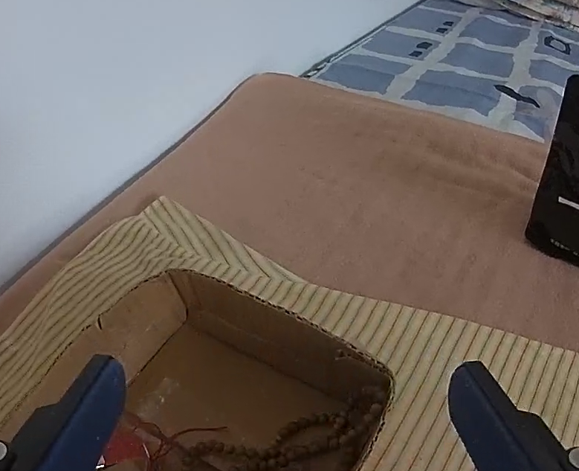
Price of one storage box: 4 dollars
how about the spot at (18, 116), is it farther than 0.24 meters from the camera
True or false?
True.
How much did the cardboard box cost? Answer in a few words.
Can't tell from the photo
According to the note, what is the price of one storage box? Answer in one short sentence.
One storage box costs 4 dollars.
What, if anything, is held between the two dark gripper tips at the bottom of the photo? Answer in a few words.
Nothing
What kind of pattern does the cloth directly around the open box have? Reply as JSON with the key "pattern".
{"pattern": "striped"}
